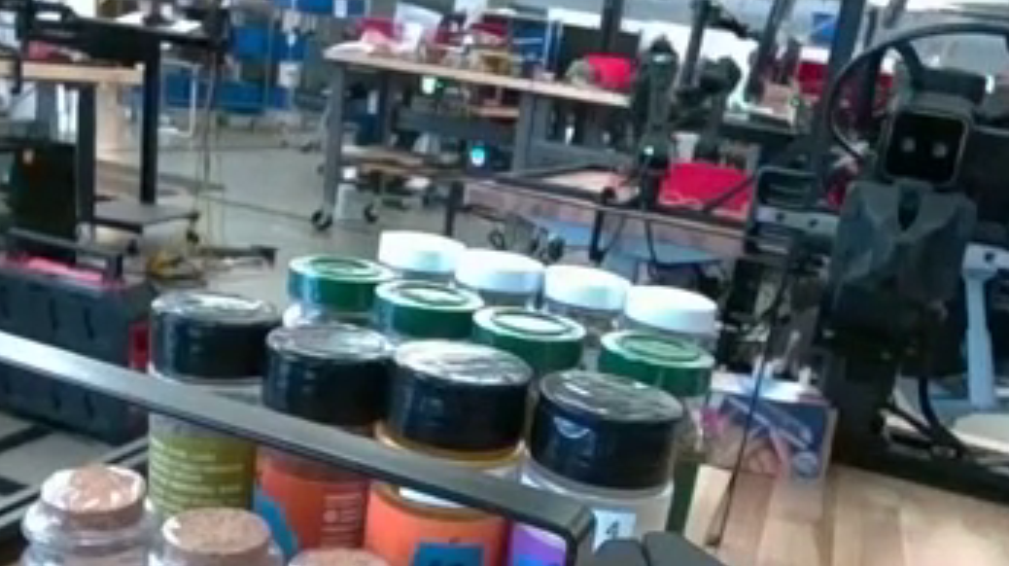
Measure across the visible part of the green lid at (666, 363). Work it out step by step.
Real span ≈ 4.3 cm
Edges: (601, 341), (709, 378)
Span in the image = √((709 − 601)² + (378 − 341)²) = 114 px
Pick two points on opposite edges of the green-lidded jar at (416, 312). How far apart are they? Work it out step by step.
Real span ≈ 3.9 cm
Edges: (374, 312), (476, 312)
Span in the image = 476 − 374 = 102 px
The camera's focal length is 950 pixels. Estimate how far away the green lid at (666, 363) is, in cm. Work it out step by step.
Depth = focal length × real span / span in the image = 950 × 4.3 / 114 = 35.8 cm
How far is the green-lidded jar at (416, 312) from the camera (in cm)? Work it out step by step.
Depth = focal length × real span / span in the image = 950 × 3.9 / 102 = 36.3 cm
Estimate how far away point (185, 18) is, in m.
4.236
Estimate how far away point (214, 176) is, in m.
4.787
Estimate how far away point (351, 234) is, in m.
4.577
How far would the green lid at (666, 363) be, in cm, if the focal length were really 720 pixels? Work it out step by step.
Depth = focal length × real span / span in the image = 720 × 4.3 / 114 = 27.2 cm
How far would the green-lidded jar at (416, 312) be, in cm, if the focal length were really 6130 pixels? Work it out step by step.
Depth = focal length × real span / span in the image = 6130 × 3.9 / 102 = 234.4 cm
